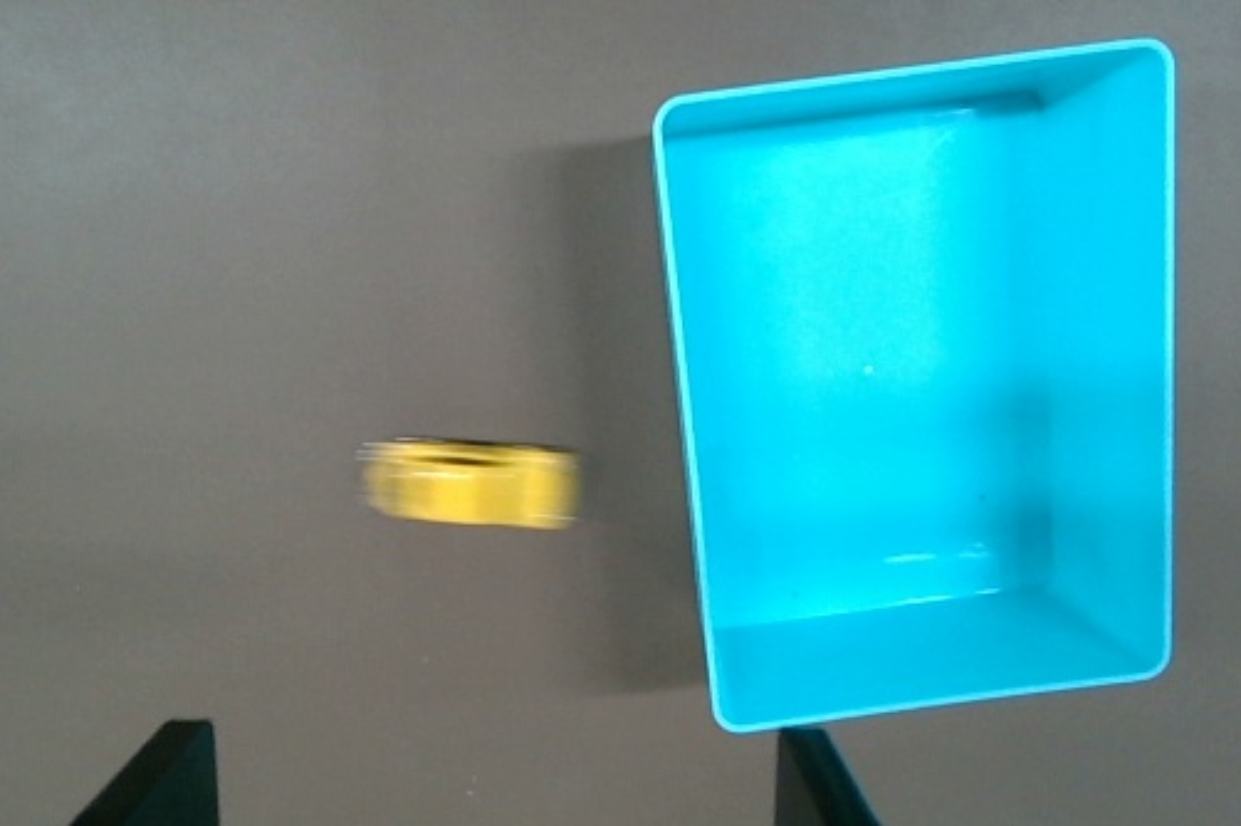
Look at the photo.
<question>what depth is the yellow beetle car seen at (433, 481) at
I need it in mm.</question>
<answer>It's 560 millimeters away.</answer>
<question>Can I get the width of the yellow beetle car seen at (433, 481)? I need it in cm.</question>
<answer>Just about 4.9 centimeters.</answer>
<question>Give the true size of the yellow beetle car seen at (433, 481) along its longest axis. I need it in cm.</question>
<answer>Probably 12.5 centimeters.</answer>
